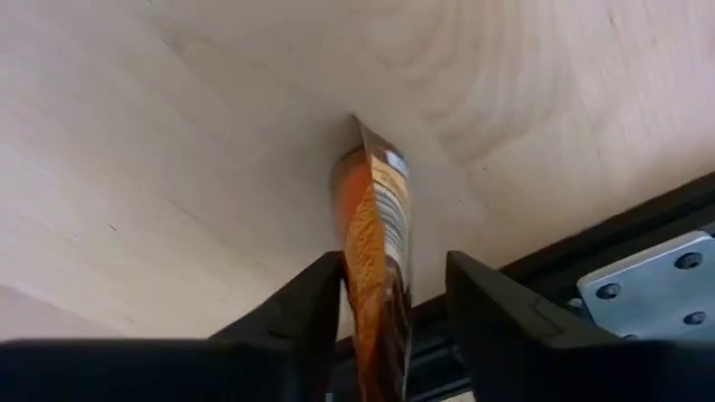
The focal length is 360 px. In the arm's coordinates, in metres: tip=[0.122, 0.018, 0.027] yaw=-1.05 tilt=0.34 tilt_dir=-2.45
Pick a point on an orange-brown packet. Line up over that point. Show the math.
Orange-brown packet: pixel (374, 212)
Where the gripper would land: (381, 190)
Offset right in the picture ≈ -0.006 m
Offset up in the picture ≈ 0.021 m, after correcting for the viewing angle (in raw pixels, the point is below the landing spot)
Picture right, in the arm's axes = (cos(yaw), sin(yaw)) = (cos(-1.05), sin(-1.05)) = (0.498, -0.867)
Picture up, in the arm's axes = (-sin(yaw), cos(yaw)) = (0.867, 0.498)
Move = offset right × picture right + offset up × picture up = -0.006 × (0.498, -0.867) + 0.021 × (0.867, 0.498) = (0.015, 0.016) m
New position = tip + move = (0.122, 0.018) + (0.015, 0.016) = (0.137, 0.034) m
Length of the move = √(0.015² + 0.016²) = 0.022 m
Lined up before the move (within 0.02 m)? 0.022 ≥ 0.02, so no
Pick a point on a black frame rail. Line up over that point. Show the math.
Black frame rail: pixel (601, 241)
Where the gripper would land: (381, 190)
Offset right in the picture ≈ 0.095 m
Offset up in the picture ≈ -0.026 m
Picture right, in the arm's axes = (cos(yaw), sin(yaw)) = (cos(-1.05), sin(-1.05)) = (0.498, -0.867)
Picture up, in the arm's axes = (-sin(yaw), cos(yaw)) = (0.867, 0.498)
Move = offset right × picture right + offset up × picture up = 0.095 × (0.498, -0.867) + (-0.026) × (0.867, 0.498) = (0.025, -0.095) m
New position = tip + move = (0.122, 0.018) + (0.025, -0.095) = (0.147, -0.077) m
Length of the move = √(0.025² + (-0.095)²) = 0.098 m
Lined up before the move (within 0.02 m)? 0.098 ≥ 0.02, so no
